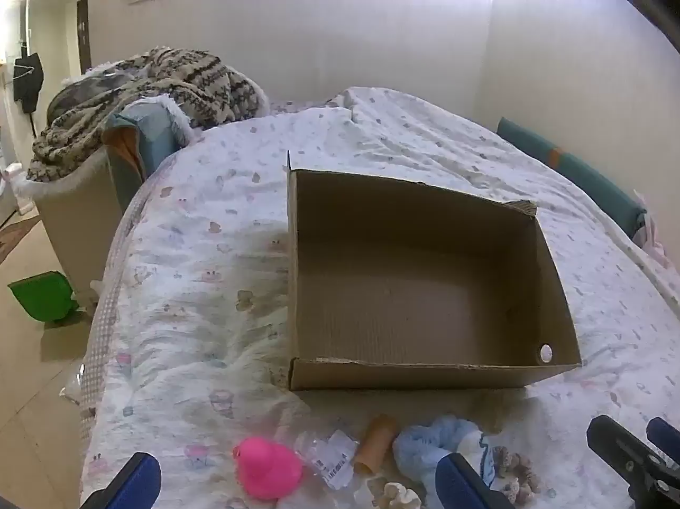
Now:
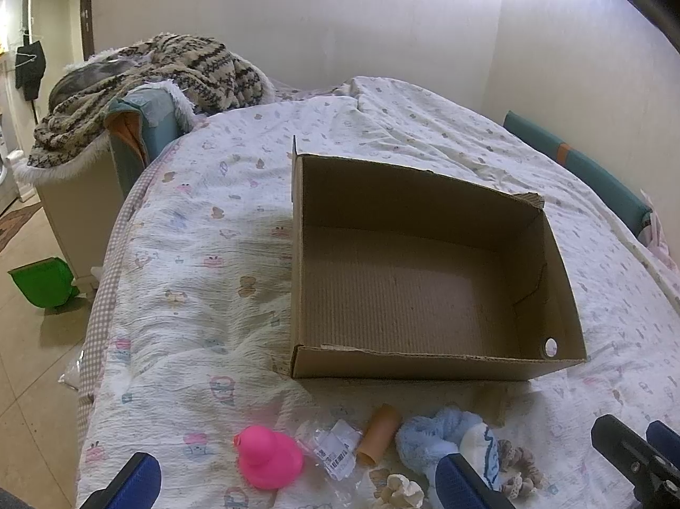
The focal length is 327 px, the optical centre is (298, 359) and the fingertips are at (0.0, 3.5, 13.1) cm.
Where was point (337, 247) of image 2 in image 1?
[332, 260]
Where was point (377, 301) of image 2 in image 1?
[372, 313]
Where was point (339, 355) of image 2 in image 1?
[335, 366]
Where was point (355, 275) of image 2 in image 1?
[350, 288]
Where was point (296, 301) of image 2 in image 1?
[292, 315]
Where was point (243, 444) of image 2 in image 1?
[243, 456]
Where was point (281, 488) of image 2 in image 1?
[281, 498]
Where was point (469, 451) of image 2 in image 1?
[466, 456]
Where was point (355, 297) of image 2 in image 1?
[350, 309]
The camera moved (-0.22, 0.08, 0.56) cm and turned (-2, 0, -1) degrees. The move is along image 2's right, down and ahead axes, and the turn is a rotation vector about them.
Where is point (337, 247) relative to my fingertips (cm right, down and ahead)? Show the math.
Same point in image 1: (332, 260)
Lens distortion: small
Without the rotation = (332, 260) rotated by (2, 0, 1) degrees = (334, 248)
Shift in x = 334 - 337 = -3 px, too small to triangulate
Depth by eye ≈ 34.5 cm
Right of the camera ≈ 4.3 cm
Down from the camera ≈ -12.3 cm
Offset = (right, down, depth) - fingertips = (4.3, -12.3, 34.5) - (0.0, 3.5, 13.1) = (4.3, -15.8, 21.4) cm
Between the fingers? no
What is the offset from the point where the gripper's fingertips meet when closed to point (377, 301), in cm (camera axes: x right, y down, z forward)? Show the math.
Same point in image 1: (372, 313)
Lens distortion: small
Without the rotation = (372, 313) rotated by (2, 0, 1) degrees = (373, 303)
Shift in x = 373 - 377 = -4 px, too small to triangulate
Depth by eye ≈ 32.9 cm
Right of the camera ≈ 8.2 cm
Down from the camera ≈ -6.0 cm
Offset = (right, down, depth) - fingertips = (8.2, -6.0, 32.9) - (0.0, 3.5, 13.1) = (8.2, -9.5, 19.8) cm
Between the fingers? no
